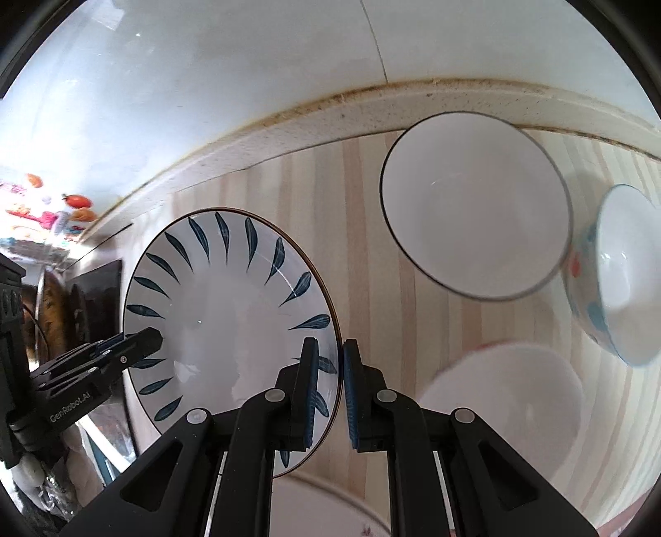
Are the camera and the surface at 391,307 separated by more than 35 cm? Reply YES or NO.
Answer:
NO
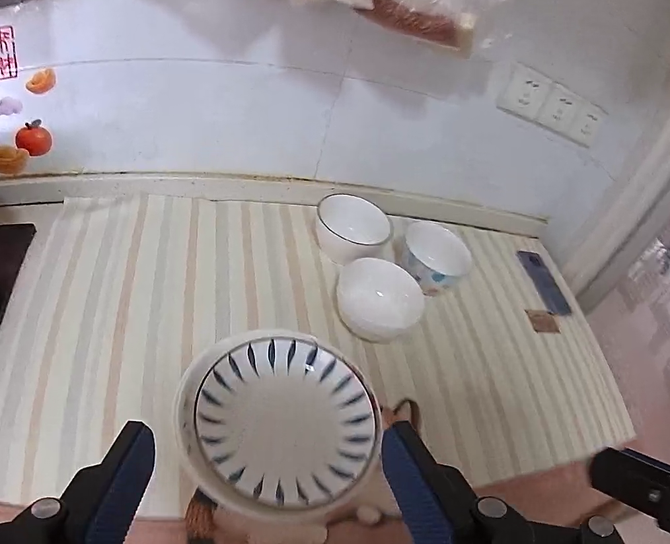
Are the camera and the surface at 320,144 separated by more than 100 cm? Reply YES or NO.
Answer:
NO
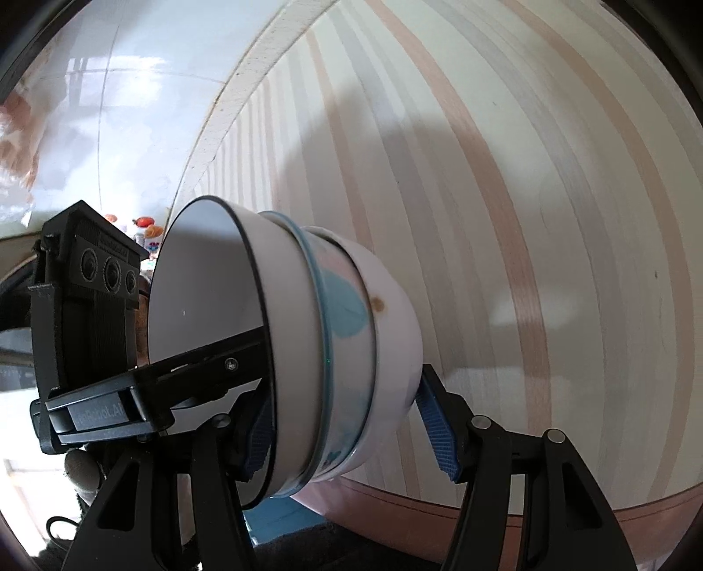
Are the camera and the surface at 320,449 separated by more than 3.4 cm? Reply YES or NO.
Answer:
YES
